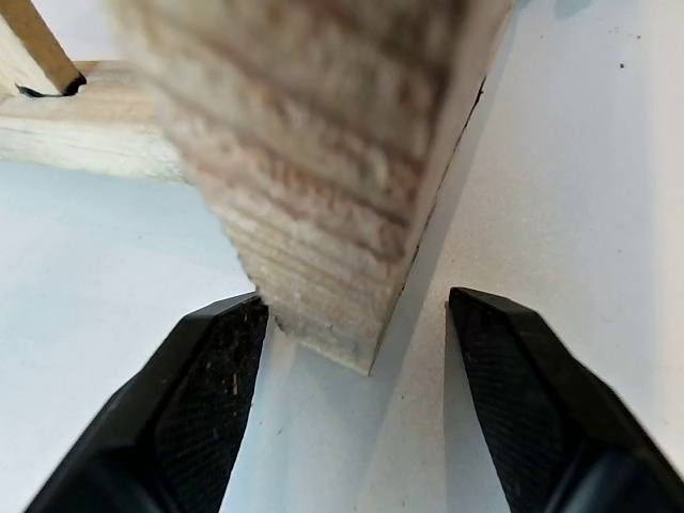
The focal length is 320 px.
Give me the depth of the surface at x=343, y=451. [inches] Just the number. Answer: 3.4
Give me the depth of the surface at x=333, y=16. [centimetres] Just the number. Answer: 3.6
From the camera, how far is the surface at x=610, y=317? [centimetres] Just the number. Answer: 9.7
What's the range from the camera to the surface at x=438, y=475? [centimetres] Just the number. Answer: 8.2
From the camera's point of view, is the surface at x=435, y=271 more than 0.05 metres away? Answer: Yes.
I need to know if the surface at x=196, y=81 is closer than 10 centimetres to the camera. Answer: Yes.
